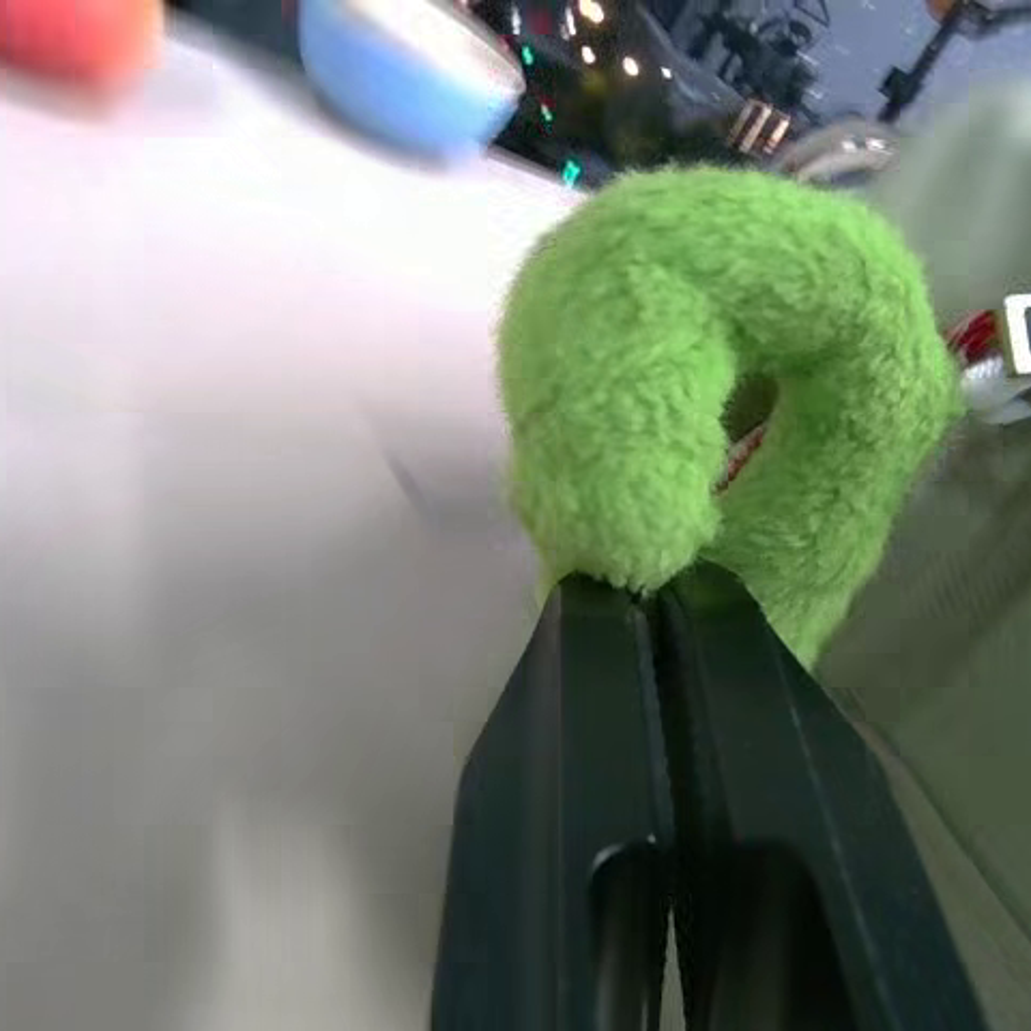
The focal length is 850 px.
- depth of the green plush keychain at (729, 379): 8.4 centimetres
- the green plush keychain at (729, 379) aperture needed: 4.8 centimetres
